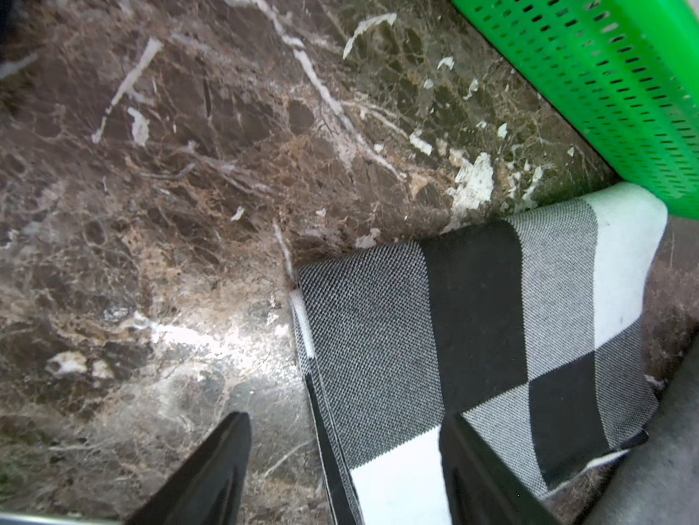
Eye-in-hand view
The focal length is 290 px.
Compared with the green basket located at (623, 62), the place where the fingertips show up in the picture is lower.
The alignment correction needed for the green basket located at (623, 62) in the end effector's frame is 14 centimeters right and 11 centimeters up.
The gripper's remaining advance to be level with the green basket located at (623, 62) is 12 centimeters.
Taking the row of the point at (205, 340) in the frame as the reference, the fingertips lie below it.
